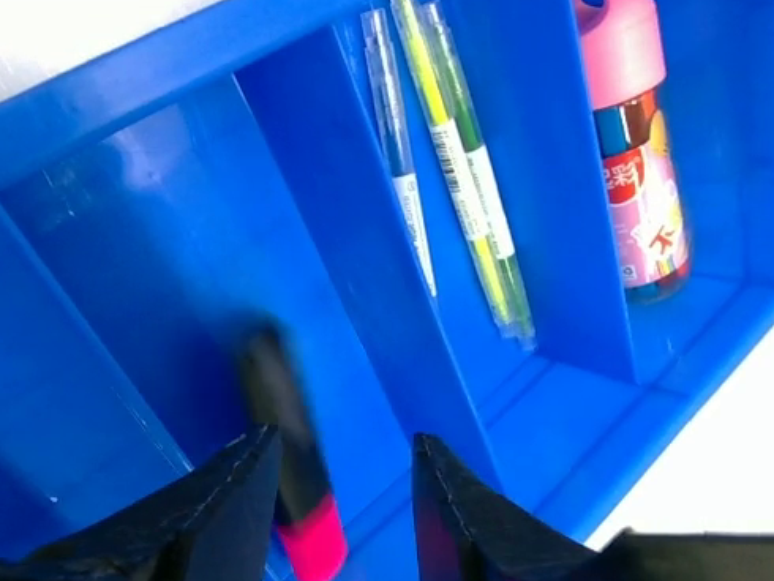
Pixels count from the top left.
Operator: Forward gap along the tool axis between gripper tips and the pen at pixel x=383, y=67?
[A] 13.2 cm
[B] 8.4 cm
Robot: A
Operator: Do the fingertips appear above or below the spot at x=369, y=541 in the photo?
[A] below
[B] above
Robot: B
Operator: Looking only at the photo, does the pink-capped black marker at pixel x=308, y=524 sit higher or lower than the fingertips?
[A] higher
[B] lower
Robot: B
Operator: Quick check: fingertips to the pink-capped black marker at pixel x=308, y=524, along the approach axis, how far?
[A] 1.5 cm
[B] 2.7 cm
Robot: A
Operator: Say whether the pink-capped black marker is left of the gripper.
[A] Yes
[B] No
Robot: A
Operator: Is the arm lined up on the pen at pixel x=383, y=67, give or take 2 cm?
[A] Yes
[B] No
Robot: B
